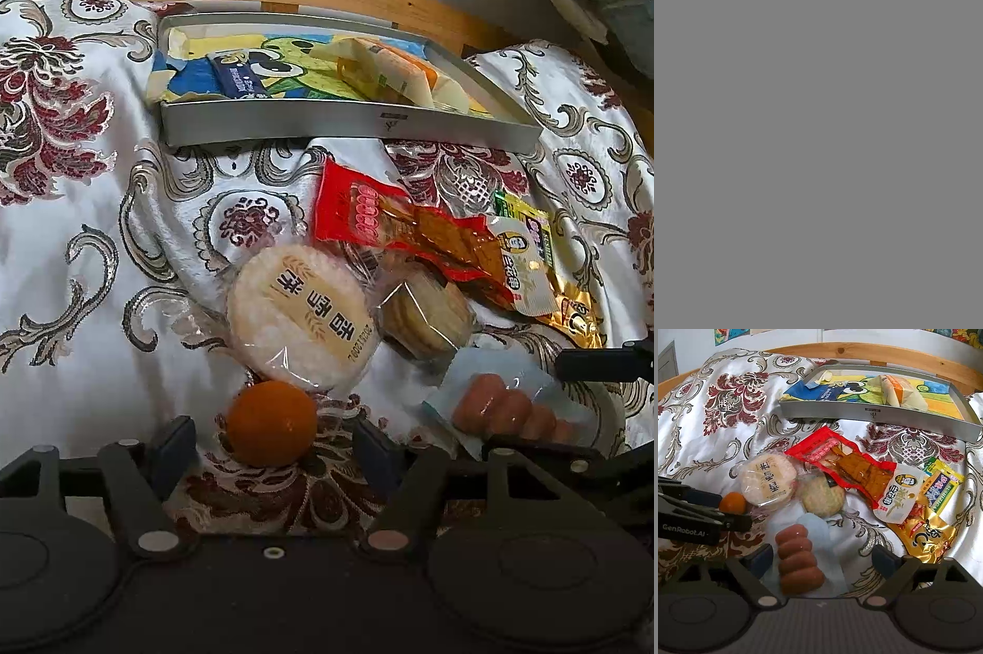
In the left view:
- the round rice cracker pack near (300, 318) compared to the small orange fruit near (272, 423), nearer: the small orange fruit
